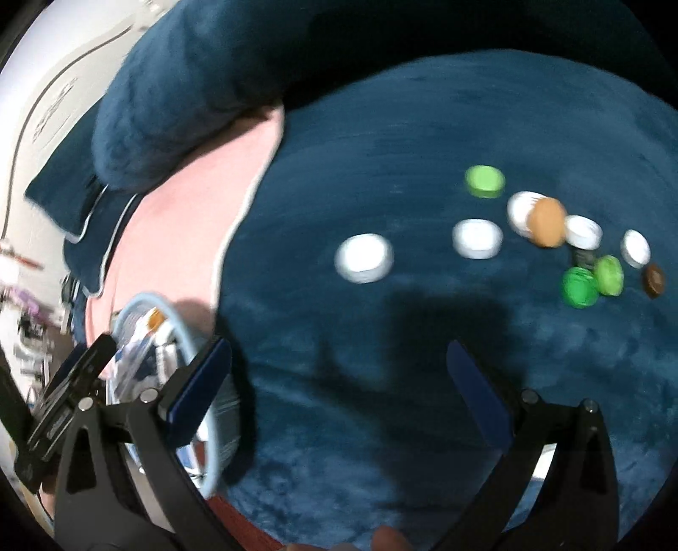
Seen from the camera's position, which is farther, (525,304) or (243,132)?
(243,132)

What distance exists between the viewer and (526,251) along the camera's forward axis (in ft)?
0.545

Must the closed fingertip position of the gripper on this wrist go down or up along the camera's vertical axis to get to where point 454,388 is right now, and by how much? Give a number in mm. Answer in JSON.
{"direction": "down", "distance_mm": 49}

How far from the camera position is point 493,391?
6.8 cm

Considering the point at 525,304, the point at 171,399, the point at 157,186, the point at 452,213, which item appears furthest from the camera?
the point at 157,186

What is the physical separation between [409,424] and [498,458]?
81 millimetres

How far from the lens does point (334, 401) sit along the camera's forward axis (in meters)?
0.199

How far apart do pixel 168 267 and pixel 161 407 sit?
377 millimetres

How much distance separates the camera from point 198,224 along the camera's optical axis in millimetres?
360

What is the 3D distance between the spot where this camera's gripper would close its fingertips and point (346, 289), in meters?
0.096

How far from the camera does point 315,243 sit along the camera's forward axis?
255 millimetres

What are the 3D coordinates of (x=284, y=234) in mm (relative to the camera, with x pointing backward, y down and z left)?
(-278, -39, 54)

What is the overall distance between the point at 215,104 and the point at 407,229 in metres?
0.348

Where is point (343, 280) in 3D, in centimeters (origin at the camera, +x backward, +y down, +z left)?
(-22.6, 0.9, -0.7)

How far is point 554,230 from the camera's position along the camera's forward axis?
0.477 feet

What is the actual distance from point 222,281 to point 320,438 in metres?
0.209

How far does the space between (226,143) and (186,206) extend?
14.1 cm

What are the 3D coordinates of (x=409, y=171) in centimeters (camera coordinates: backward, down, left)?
(-23.7, -9.8, -7.4)

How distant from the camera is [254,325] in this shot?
25.7cm

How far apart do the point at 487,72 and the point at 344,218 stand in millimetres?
283

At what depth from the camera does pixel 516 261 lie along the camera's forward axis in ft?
0.550

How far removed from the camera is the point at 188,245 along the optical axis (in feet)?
1.167

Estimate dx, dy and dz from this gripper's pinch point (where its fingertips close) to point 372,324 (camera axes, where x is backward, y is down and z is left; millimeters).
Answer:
(-74, 7, -29)

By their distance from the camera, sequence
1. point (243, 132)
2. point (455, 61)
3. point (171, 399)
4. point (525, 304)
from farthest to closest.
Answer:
point (243, 132) > point (455, 61) > point (525, 304) > point (171, 399)

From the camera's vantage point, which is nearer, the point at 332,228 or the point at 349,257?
the point at 349,257

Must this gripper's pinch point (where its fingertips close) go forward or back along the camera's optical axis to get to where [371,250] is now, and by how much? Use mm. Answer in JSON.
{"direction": "forward", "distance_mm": 75}

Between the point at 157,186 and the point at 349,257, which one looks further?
the point at 157,186
